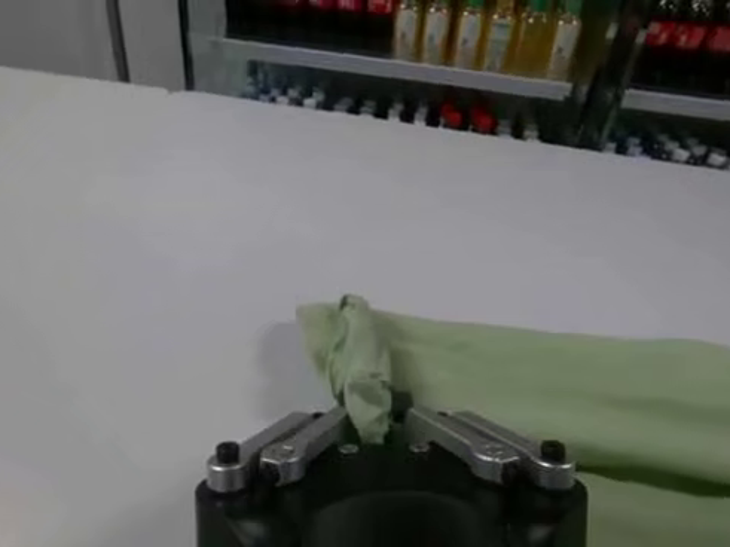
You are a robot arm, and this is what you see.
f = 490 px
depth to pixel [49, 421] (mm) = 214
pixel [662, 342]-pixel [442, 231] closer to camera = pixel [662, 342]
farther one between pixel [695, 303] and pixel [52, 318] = pixel [695, 303]
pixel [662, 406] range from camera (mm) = 251
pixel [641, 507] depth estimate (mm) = 213
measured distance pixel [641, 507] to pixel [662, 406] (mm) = 60
